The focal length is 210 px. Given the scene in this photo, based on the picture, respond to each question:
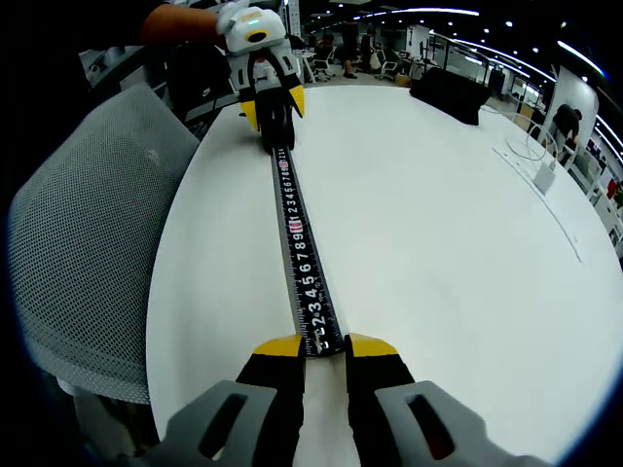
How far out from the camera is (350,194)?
208 mm

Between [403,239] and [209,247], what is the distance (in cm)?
17.8

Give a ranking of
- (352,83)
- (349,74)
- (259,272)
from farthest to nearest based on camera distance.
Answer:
(349,74) > (352,83) > (259,272)

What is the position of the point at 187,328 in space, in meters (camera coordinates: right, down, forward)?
(-0.106, 0.072, 0.130)

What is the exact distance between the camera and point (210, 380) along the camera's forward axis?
0.352 ft

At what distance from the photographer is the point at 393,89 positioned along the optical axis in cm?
51.9

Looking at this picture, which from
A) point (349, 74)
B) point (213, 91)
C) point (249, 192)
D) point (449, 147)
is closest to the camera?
point (249, 192)

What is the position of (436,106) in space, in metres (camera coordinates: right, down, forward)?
(0.322, -0.365, 0.415)

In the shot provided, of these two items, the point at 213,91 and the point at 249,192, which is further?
the point at 213,91

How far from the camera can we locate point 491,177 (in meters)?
0.231

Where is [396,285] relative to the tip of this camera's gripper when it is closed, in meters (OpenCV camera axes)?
(0.055, -0.026, 0.022)

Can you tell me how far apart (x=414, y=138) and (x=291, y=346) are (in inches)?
13.38

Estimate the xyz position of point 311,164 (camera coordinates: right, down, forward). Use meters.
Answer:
(-0.010, -0.091, 0.243)

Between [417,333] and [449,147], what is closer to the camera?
[417,333]

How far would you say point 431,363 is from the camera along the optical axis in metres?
0.109

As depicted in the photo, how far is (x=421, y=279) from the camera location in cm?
14.8

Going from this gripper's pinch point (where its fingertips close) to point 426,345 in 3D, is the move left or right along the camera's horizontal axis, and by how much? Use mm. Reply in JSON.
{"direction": "right", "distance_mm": 72}

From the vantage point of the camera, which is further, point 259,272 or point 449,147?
point 449,147

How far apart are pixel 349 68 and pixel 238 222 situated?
16.423 feet

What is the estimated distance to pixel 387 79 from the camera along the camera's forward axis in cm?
350.8

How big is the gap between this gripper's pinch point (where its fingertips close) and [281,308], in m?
0.037

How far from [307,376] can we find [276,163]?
0.217 m

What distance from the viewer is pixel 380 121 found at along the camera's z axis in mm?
330

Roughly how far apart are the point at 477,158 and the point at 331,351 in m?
0.374

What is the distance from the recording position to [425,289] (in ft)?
0.470

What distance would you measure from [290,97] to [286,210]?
17.4 cm

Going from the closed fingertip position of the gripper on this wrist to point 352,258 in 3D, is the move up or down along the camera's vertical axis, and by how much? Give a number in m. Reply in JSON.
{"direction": "up", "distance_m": 0.046}
